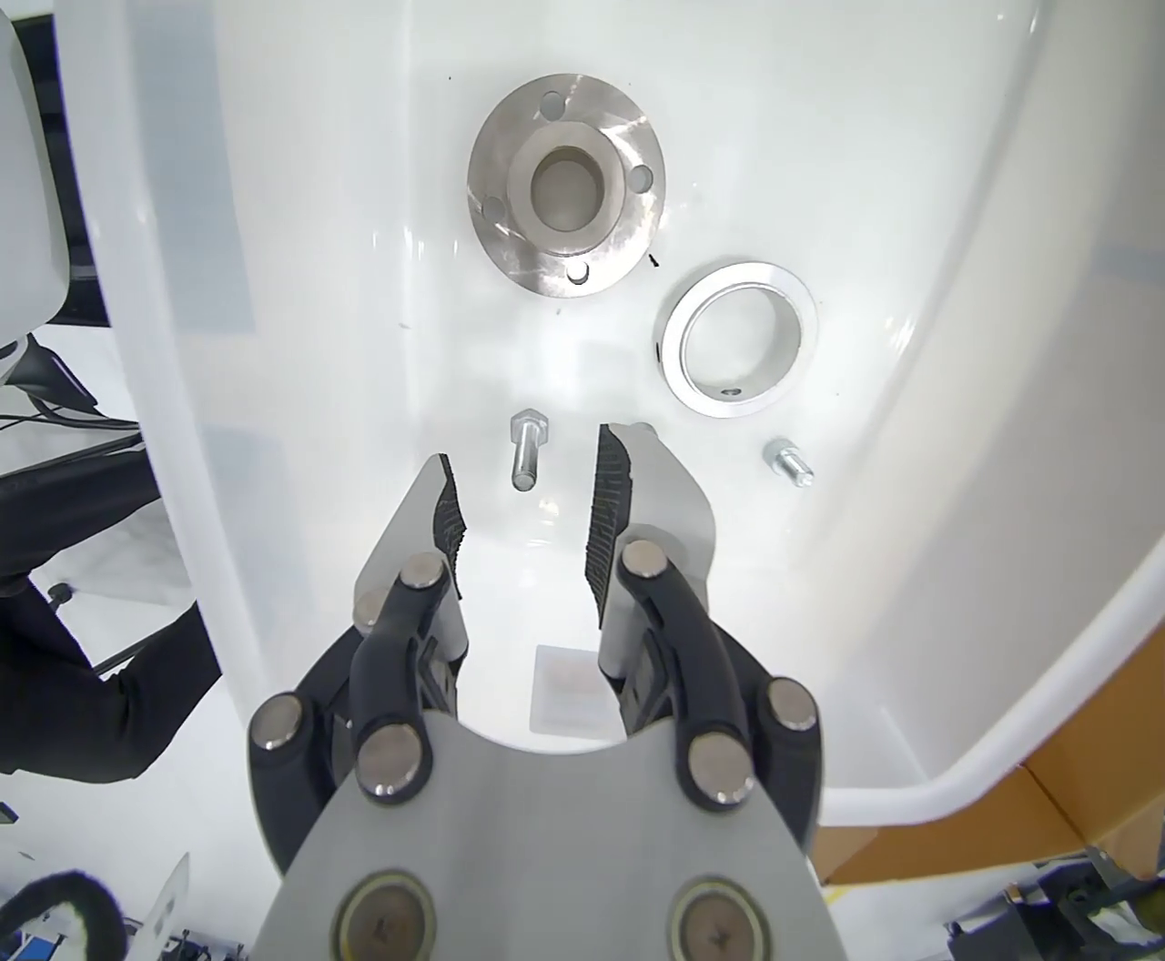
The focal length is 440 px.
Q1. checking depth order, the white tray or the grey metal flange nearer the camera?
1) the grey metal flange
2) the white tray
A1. 1) the grey metal flange

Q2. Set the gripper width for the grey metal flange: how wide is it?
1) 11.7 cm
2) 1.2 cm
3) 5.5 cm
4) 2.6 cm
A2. 3) 5.5 cm

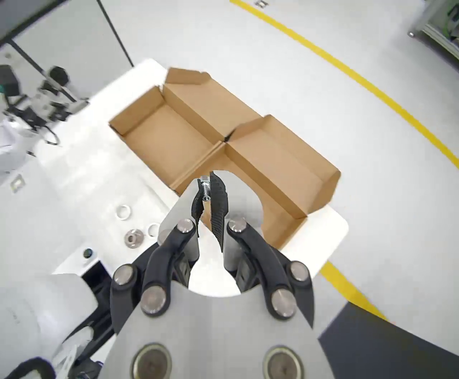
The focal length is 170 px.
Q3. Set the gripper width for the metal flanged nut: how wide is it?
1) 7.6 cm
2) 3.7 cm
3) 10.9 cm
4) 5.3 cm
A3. 4) 5.3 cm

